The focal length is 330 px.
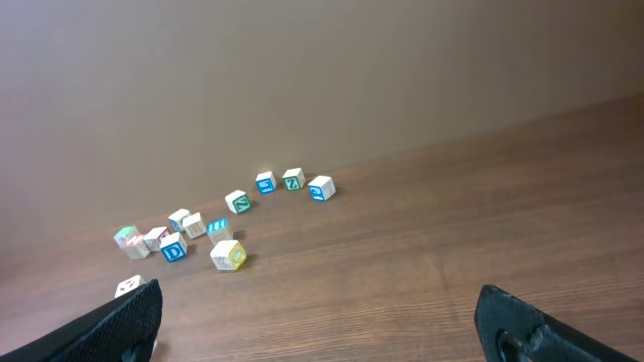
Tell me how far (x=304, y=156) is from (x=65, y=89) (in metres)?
0.450

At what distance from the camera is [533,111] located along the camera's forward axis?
577 millimetres

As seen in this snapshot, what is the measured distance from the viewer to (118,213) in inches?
27.79

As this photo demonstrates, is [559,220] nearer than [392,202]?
Yes

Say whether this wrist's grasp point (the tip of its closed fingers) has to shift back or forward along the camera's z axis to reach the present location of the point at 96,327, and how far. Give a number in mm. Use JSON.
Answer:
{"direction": "back", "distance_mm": 27}

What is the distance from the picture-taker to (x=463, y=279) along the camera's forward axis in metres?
0.316

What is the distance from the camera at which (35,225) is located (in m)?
0.725

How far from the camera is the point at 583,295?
0.267 meters

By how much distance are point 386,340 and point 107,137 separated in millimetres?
624

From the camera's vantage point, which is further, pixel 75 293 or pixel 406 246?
pixel 75 293

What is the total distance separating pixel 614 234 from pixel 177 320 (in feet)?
1.544

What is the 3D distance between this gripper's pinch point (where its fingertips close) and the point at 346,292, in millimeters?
267

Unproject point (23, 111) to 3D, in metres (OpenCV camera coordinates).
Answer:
(-0.554, -0.130, 0.607)

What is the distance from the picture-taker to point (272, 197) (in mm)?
610

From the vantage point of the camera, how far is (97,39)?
548 millimetres

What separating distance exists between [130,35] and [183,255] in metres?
0.379

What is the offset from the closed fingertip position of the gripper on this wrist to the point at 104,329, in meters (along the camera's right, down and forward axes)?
(-0.046, -0.003, -0.025)

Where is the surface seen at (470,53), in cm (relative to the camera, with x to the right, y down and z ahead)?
(25.3, -21.1, 54.1)

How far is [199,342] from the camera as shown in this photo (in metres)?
0.343

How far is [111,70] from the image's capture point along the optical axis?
571 millimetres

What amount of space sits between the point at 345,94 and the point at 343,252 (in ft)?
0.976

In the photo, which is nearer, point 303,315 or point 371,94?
point 303,315

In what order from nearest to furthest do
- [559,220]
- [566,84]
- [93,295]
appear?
1. [559,220]
2. [93,295]
3. [566,84]

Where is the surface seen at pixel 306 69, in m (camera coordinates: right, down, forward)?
(-0.021, -0.190, 0.561)

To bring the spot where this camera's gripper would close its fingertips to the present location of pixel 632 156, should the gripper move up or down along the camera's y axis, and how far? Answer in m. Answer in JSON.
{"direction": "up", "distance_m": 0.065}

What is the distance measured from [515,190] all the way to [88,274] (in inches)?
26.72

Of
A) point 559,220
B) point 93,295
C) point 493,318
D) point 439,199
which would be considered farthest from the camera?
point 93,295
